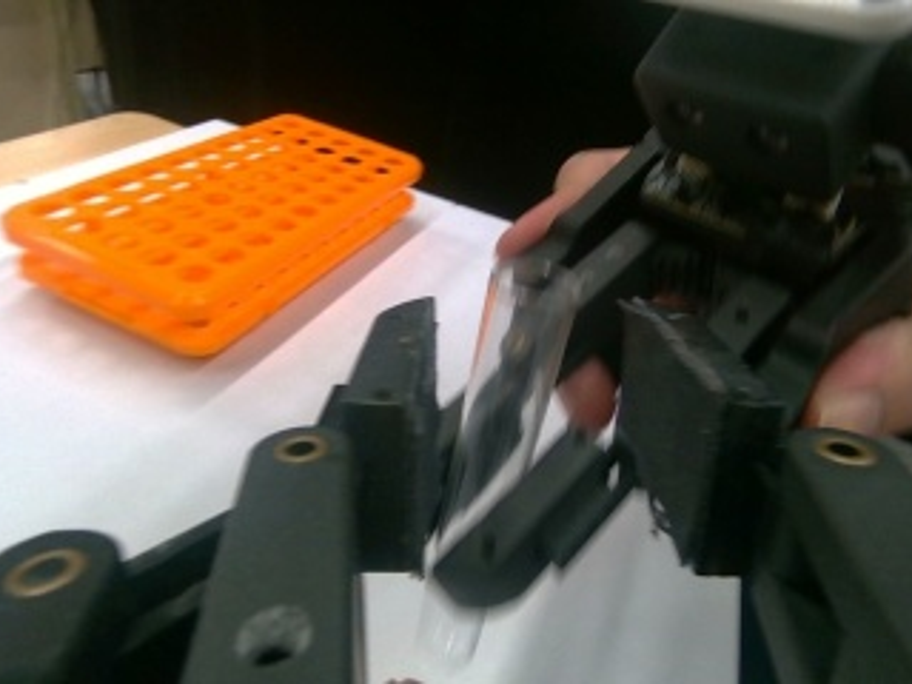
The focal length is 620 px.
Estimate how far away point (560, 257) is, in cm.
14.5
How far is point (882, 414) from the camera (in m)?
0.123
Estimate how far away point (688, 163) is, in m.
0.144
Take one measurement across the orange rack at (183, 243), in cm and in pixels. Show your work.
True span ≈ 23.3 cm
Opposite edges: (63, 297), (416, 175)
Span in the image = √((416 - 63)² + (297 - 175)²) = 373 px
